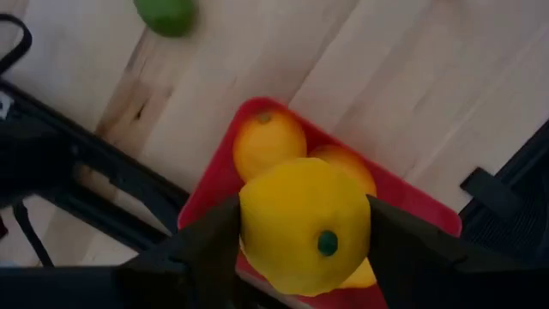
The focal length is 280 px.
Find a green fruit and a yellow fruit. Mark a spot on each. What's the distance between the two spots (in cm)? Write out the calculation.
Green fruit: pixel (168, 15), depth ≈ 20.6 cm
Yellow fruit: pixel (304, 202), depth ≈ 8.6 cm
Difference in the image plane ≈ 14.9 cm
Depth difference = 20.6 − 8.6 = 12.0 cm
Total distance = √(difference in the image plane² + depth difference²) = √(14.9² + 12.0²) = 19.1 cm
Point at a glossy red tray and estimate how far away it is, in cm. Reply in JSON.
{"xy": [220, 184], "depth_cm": 23.0}
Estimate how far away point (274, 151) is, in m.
0.195
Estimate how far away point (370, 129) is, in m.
0.259
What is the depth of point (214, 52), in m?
0.241
